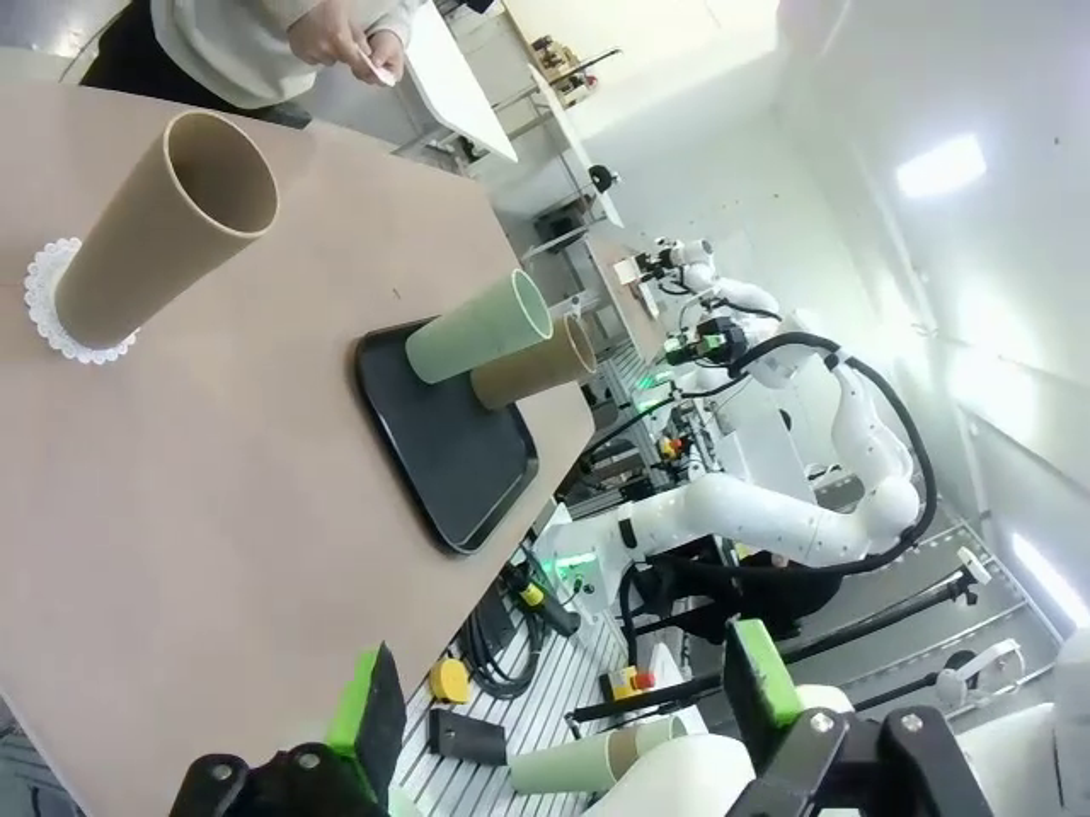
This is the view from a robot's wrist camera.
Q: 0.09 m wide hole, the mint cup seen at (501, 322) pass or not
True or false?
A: true
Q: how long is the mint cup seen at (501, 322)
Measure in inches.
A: approx. 6.8 in
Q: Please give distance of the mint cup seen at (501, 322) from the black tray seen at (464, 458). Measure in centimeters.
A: approx. 18.4 cm
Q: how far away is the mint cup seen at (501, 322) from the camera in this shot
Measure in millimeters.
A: approx. 648 mm
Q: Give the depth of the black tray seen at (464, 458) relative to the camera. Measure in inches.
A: approx. 29.1 in
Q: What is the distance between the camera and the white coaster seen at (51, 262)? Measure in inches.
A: approx. 12.2 in
